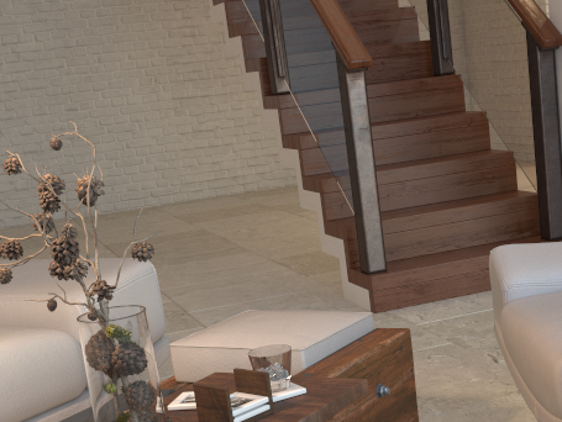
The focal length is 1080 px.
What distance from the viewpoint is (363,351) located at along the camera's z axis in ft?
8.49

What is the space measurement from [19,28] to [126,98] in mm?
1002

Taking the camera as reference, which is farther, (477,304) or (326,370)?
(477,304)

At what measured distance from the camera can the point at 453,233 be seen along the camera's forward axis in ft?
16.0

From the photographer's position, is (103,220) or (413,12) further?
(103,220)

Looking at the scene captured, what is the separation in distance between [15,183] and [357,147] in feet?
18.2

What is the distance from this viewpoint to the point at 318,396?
7.11 ft

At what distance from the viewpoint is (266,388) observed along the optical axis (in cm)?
210

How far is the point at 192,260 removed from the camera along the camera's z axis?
6531mm

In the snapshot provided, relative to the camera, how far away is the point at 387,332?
274 centimetres

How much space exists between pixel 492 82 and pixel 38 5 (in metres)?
5.24

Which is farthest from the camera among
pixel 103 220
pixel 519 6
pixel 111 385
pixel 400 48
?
pixel 103 220

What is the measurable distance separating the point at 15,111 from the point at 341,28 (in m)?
5.46

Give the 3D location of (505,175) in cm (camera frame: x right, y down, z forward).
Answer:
(109, -17, 522)

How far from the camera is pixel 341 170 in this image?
189 inches

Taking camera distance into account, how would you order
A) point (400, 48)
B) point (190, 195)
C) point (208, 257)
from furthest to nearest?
point (190, 195) → point (208, 257) → point (400, 48)

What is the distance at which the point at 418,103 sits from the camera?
5.59m

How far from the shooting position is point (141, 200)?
977cm

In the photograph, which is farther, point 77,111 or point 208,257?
point 77,111

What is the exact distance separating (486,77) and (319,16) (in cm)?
106

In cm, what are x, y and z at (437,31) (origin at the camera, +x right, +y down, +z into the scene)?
(82, -92, 566)

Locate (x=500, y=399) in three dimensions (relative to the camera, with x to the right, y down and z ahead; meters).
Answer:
(0.67, 0.57, 3.19)

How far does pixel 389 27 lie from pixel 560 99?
152cm
